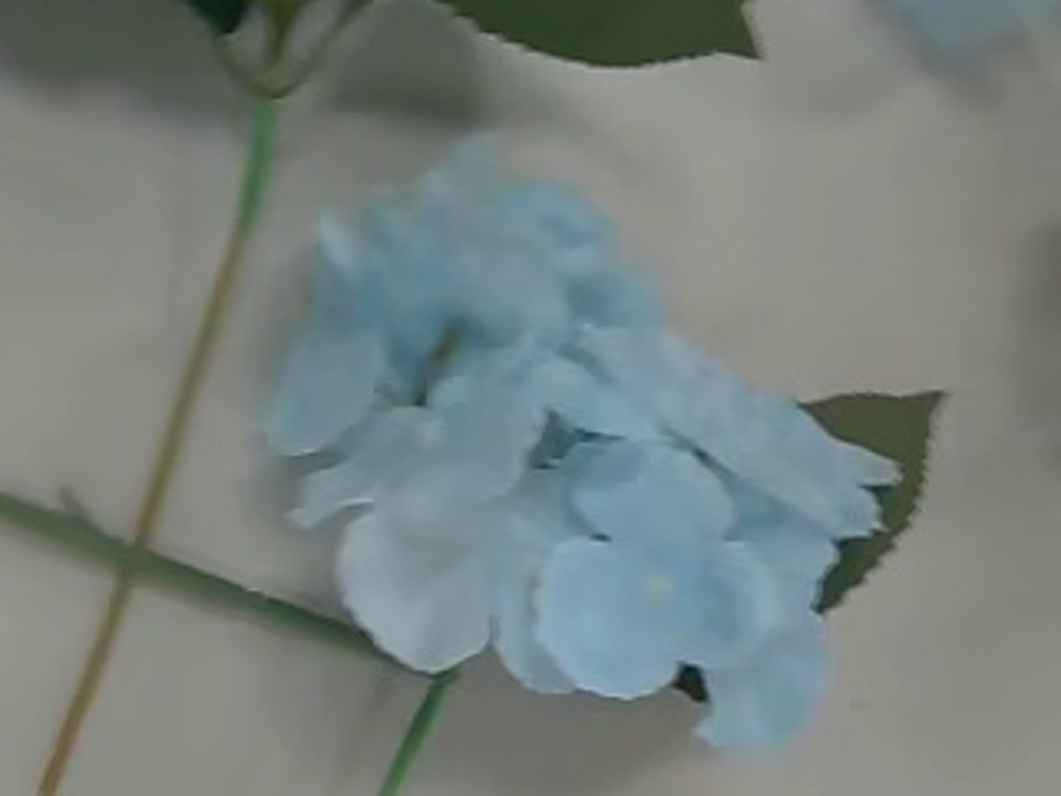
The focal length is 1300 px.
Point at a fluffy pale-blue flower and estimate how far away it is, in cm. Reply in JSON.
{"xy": [490, 407], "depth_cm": 27.2}
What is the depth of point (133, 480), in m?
0.31
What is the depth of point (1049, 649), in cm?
47.5
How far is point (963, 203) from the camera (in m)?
0.46
